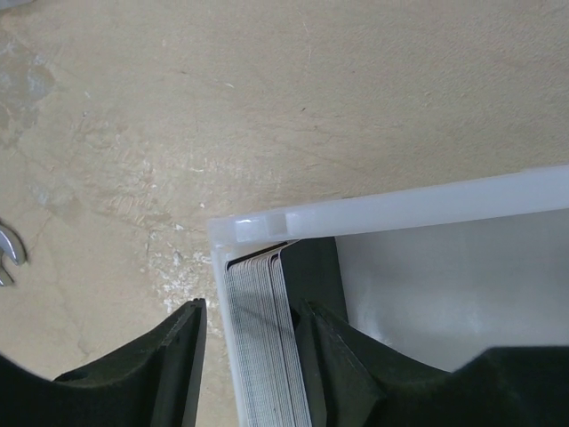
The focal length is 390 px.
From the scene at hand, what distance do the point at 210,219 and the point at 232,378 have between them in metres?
0.097

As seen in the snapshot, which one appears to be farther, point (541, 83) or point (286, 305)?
point (541, 83)

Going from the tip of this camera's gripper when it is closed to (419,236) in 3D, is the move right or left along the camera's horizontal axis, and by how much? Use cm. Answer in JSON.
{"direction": "right", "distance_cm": 7.5}

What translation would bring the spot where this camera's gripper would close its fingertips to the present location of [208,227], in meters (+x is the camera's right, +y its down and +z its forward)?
(-0.033, -0.020, 0.075)

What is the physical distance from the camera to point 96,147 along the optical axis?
0.244m

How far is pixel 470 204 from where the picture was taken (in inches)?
6.97

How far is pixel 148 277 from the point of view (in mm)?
241

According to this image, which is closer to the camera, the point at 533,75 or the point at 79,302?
the point at 533,75

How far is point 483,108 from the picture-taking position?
0.173 meters

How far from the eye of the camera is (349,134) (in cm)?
19.2

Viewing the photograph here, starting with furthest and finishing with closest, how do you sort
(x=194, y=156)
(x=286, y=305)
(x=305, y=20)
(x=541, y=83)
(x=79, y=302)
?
1. (x=79, y=302)
2. (x=194, y=156)
3. (x=305, y=20)
4. (x=541, y=83)
5. (x=286, y=305)

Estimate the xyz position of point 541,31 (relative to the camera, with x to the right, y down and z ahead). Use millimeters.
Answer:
(105, -74, 164)

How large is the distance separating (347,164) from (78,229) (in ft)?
0.614

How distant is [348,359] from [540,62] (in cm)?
15.6

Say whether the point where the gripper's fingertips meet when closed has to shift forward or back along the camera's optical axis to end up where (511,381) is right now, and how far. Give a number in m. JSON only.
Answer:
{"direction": "back", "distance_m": 0.114}

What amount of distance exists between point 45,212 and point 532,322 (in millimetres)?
298

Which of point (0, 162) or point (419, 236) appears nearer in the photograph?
point (419, 236)

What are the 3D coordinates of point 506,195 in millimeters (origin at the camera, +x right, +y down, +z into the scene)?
(95, -8, 172)

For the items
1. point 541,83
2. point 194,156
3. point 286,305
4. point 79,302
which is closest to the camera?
point 286,305

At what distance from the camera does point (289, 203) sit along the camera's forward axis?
0.675 feet

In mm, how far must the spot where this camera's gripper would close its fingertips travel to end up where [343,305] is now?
67

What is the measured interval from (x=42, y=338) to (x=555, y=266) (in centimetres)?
32.7

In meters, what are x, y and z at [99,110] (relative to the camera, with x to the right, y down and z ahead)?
(-0.120, -0.066, 0.241)

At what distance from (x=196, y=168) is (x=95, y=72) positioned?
96 mm

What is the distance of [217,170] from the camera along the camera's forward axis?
0.217 meters

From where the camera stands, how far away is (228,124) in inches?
8.39

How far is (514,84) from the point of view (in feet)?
0.554
